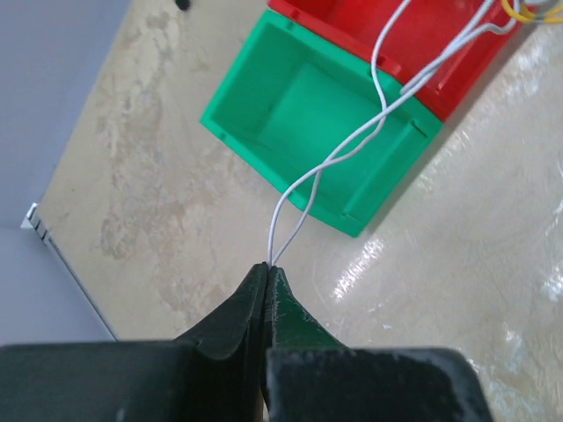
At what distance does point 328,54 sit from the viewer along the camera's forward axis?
273 mm

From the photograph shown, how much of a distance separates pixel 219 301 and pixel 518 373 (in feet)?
0.983

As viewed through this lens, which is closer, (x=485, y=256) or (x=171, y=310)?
(x=485, y=256)

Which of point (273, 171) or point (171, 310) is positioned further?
point (171, 310)

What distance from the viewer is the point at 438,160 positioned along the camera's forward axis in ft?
0.994

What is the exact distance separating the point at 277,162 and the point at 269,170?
0.150 feet

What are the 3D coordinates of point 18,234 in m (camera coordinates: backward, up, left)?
(-0.636, -0.038, 0.505)

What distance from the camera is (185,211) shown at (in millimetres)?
439

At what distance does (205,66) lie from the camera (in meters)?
0.433

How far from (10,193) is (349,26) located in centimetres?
62.5

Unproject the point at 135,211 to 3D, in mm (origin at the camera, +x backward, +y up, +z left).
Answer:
(-482, 4, 214)

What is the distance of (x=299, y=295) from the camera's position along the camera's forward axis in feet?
1.184

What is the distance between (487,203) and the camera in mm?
284

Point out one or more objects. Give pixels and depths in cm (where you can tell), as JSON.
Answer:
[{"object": "red plastic bin", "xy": [425, 42], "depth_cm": 30.7}, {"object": "thin white cable", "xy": [352, 148]}]

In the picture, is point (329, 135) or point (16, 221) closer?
point (329, 135)

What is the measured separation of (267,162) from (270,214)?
0.290ft

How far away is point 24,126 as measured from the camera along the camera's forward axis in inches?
21.48

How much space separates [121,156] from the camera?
1.646 feet
